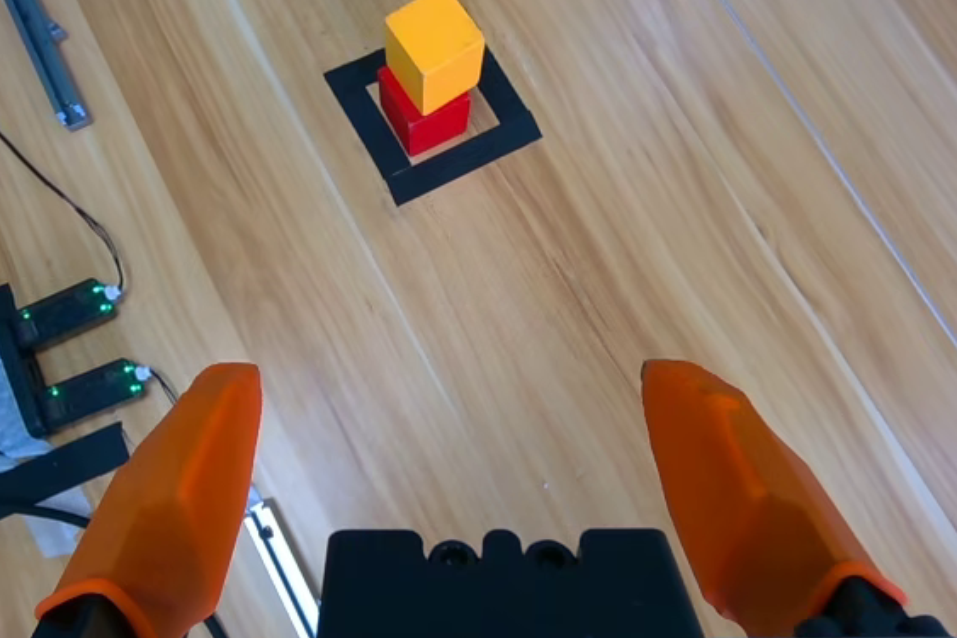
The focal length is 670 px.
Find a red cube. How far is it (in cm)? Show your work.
Pixel: (420, 133)
Edge pixels: (381, 106), (462, 131)
Apparent span = sqrt((462 - 381)**2 + (131 - 106)**2) = 85 px
Physical span ~ 5.2 cm
Distance = focal length * physical span / apparent span = 670 * 5.2 / 85 = 41.0 cm
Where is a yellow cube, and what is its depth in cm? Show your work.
Pixel: (432, 36)
Edge pixels: (405, 5), (463, 93)
Apparent span = sqrt((463 - 405)**2 + (93 - 5)**2) = 105 px
Physical span ~ 5.4 cm
Distance = focal length * physical span / apparent span = 670 * 5.4 / 105 = 34.5 cm
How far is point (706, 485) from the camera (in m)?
0.12
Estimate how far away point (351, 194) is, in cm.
40.7
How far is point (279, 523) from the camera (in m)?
0.37
